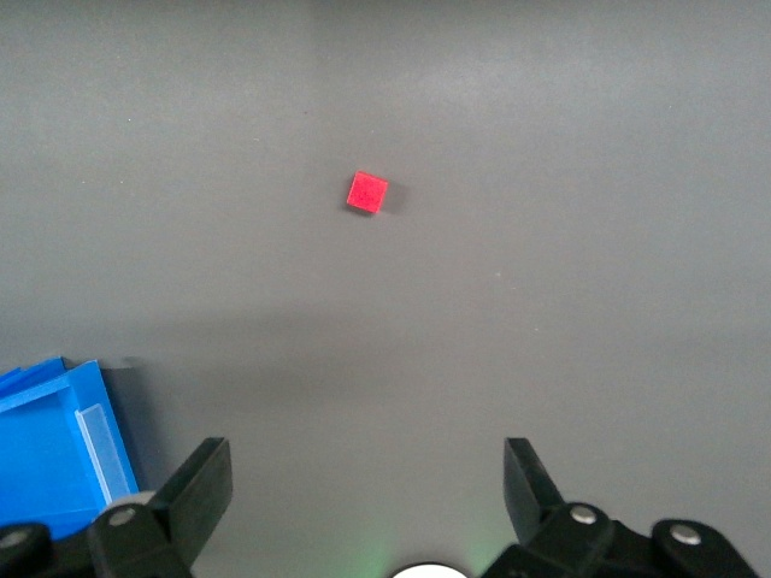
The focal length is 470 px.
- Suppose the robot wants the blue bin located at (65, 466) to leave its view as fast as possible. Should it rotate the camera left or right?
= right
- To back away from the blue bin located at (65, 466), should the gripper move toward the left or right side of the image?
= right
